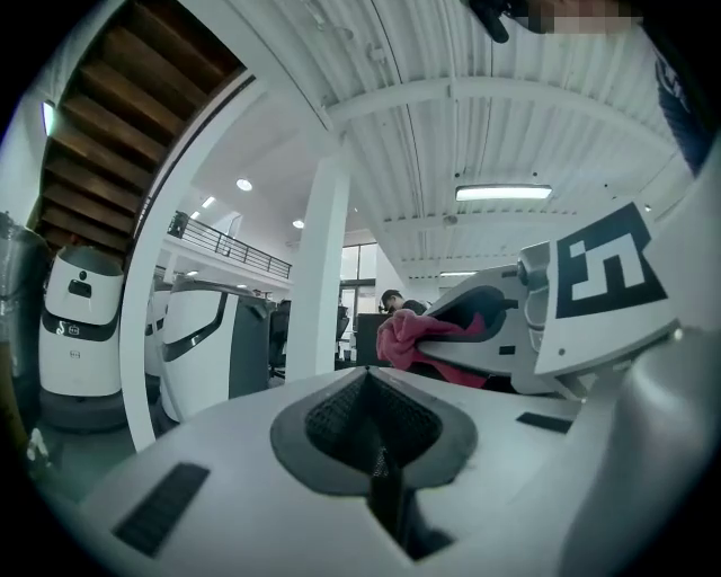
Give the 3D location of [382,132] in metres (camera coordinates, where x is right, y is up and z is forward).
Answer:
(0.174, 1.484, 1.330)

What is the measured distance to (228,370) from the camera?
794 mm

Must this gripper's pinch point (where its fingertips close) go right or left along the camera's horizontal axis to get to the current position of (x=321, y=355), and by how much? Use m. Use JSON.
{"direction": "left", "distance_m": 0.272}

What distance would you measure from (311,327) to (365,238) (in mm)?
6307

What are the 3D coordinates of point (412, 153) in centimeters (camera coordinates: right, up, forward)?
(52.4, 141.6, 154.5)

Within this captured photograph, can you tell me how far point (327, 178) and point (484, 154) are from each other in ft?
5.630

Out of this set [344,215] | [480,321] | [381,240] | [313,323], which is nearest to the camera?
[480,321]

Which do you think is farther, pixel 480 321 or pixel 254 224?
pixel 254 224

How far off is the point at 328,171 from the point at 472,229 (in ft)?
9.180

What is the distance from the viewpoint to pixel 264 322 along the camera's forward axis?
3.572ft

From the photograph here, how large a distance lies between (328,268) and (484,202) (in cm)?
253.1

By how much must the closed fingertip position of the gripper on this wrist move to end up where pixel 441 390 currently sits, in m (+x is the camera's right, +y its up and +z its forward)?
(0.031, -0.001, -0.037)

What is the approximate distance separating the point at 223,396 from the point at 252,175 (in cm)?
594.8

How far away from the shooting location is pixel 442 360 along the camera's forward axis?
13.7 cm

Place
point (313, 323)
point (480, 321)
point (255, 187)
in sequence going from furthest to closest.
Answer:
point (255, 187), point (313, 323), point (480, 321)

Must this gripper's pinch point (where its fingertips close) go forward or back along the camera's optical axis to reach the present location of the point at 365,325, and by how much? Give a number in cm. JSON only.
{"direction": "forward", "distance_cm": 14.7}

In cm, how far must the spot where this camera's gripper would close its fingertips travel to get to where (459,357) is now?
7.4

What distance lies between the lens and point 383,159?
1664mm

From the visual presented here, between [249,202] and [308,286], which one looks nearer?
[308,286]

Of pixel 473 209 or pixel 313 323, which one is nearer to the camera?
pixel 313 323

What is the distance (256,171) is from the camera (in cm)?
408.6

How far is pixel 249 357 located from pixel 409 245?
11.635 feet

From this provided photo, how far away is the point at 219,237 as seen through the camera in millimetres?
5030

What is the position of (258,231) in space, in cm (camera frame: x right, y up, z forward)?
(-450.3, 222.1, 635.9)

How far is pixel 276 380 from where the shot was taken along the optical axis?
6.480 feet

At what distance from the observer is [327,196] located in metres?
1.216

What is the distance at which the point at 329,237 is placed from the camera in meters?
1.126
